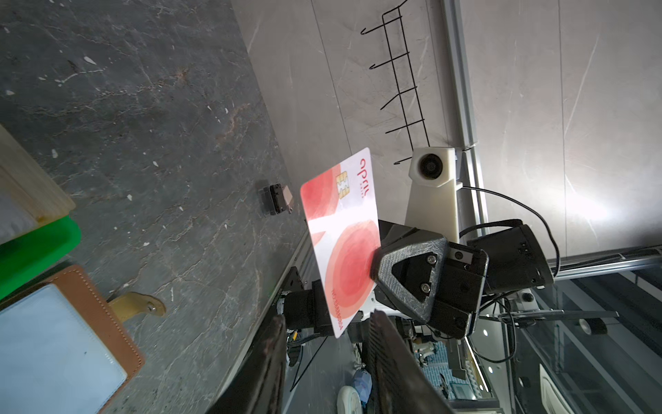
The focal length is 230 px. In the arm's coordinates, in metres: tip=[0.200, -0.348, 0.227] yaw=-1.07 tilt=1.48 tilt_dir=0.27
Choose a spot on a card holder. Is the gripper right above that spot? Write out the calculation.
Card holder: at (107, 323)
Going straight down, the gripper lands: left of the image
Gap right in the image ≈ 0.025 m
Gap up in the image ≈ 0.046 m
Image right, in the arm's axes = (cos(yaw), sin(yaw)) = (cos(-1.07), sin(-1.07)) = (0.480, -0.877)
Image up, in the arm's axes = (-sin(yaw), cos(yaw)) = (0.877, 0.480)
Move = gap right × image right + gap up × image up = 0.025 × (0.480, -0.877) + 0.046 × (0.877, 0.480) = (0.052, 0.000) m
Goal = tip + move = (0.200, -0.348) + (0.052, 0.000) = (0.252, -0.348) m
Length of the move = √(0.052² + 0.000²) = 0.052 m
Lined up (within 0.02 m)? 0.052 ≥ 0.02, so no
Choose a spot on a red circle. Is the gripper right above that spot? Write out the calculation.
Red circle: at (354, 270)
Going straight down, the gripper lands: left of the image
Gap right in the image ≈ 0.019 m
Gap up in the image ≈ 0.035 m
Image right, in the arm's axes = (cos(yaw), sin(yaw)) = (cos(-1.07), sin(-1.07)) = (0.480, -0.877)
Image up, in the arm's axes = (-sin(yaw), cos(yaw)) = (0.877, 0.480)
Move = gap right × image right + gap up × image up = 0.019 × (0.480, -0.877) + 0.035 × (0.877, 0.480) = (0.040, 0.000) m
Goal = tip + move = (0.200, -0.348) + (0.040, 0.000) = (0.240, -0.348) m
Length of the move = √(0.040² + 0.000²) = 0.040 m
Lined up (within 0.02 m)? 0.040 ≥ 0.02, so no
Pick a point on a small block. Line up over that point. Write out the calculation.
Small block: at (278, 198)
Going straight down, the gripper lands: left of the image
Gap right in the image ≈ 0.166 m
Gap up in the image ≈ 0.326 m
Image right, in the arm's axes = (cos(yaw), sin(yaw)) = (cos(-1.07), sin(-1.07)) = (0.480, -0.877)
Image up, in the arm's axes = (-sin(yaw), cos(yaw)) = (0.877, 0.480)
Move = gap right × image right + gap up × image up = 0.166 × (0.480, -0.877) + 0.326 × (0.877, 0.480) = (0.366, 0.011) m
Goal = tip + move = (0.200, -0.348) + (0.366, 0.011) = (0.566, -0.337) m
Length of the move = √(0.366² + 0.011²) = 0.366 m
Lined up before moving (within 0.02 m)? 0.366 ≥ 0.02, so no
